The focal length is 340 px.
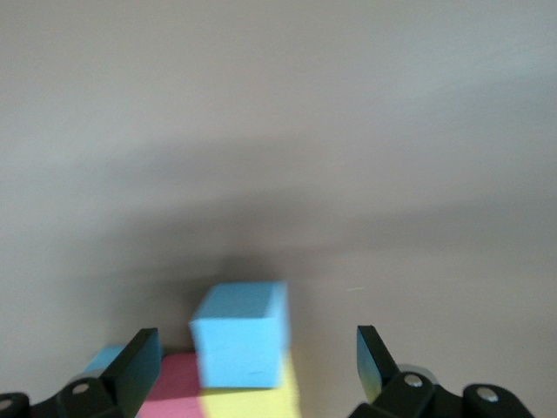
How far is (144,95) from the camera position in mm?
271

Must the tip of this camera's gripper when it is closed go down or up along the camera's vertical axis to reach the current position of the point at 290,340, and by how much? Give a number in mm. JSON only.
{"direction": "down", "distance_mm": 60}

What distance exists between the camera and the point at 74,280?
323mm

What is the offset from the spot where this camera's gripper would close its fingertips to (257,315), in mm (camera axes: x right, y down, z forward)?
(-6, 17, 83)

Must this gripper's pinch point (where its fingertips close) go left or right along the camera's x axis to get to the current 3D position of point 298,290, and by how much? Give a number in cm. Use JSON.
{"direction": "right", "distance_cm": 2.7}

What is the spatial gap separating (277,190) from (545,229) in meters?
0.214

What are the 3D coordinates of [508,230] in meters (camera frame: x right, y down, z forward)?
(0.181, 0.016, 0.265)

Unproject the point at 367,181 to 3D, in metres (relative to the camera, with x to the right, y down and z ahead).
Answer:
(0.069, -0.023, 0.268)

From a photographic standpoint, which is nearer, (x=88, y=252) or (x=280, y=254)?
(x=280, y=254)

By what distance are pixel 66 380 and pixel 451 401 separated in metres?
0.396

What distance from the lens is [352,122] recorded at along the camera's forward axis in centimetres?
25.8

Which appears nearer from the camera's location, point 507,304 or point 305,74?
point 305,74

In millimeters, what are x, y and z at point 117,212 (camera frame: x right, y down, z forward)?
(-145, 1, 299)

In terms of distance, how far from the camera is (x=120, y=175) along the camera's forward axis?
0.951ft

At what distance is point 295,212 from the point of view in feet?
0.920

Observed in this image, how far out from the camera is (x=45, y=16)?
0.862ft

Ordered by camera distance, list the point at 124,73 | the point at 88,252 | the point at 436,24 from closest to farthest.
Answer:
the point at 436,24, the point at 124,73, the point at 88,252

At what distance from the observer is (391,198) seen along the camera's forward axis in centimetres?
26.9

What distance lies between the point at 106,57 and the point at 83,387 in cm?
25.2

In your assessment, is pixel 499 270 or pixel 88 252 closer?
pixel 499 270

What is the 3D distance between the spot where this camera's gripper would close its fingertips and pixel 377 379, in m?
0.065

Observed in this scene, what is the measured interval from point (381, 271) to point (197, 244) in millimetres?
161

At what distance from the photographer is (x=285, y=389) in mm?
279

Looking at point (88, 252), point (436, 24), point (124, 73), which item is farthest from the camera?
point (88, 252)

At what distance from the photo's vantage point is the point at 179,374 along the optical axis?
302 mm

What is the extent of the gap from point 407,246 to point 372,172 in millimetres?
69

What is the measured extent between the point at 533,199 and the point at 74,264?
401 mm
